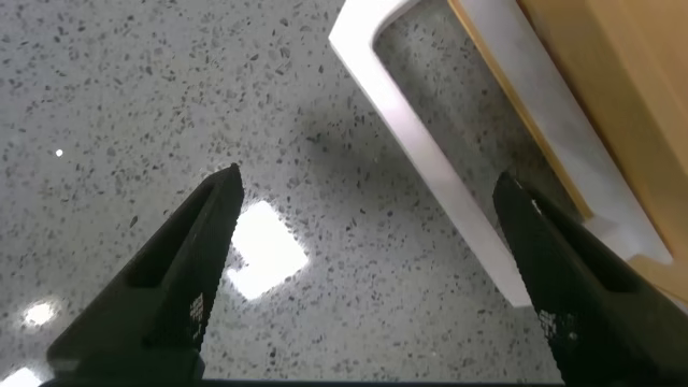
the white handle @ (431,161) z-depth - 0.136 metres
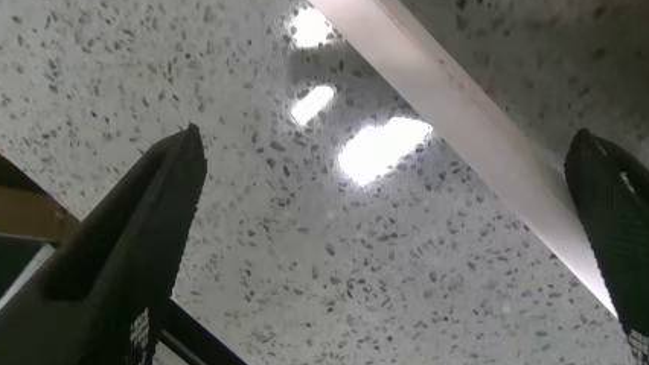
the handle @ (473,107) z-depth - 0.110 metres
